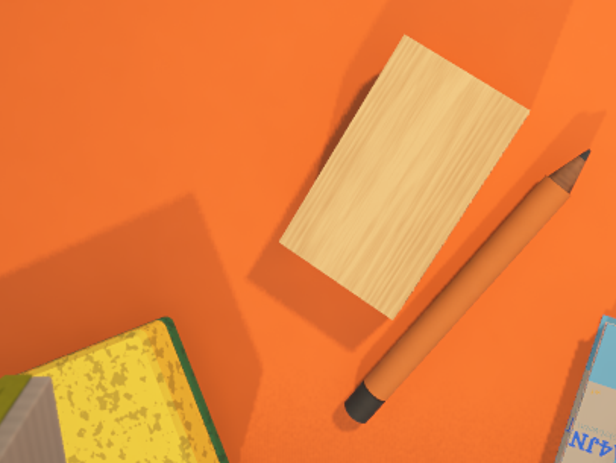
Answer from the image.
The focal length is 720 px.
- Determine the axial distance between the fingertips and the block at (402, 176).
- Roughly 15.5 cm.
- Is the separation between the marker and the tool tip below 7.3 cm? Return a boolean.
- false
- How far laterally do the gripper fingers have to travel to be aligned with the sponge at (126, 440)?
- 9.1 cm left, roughly.
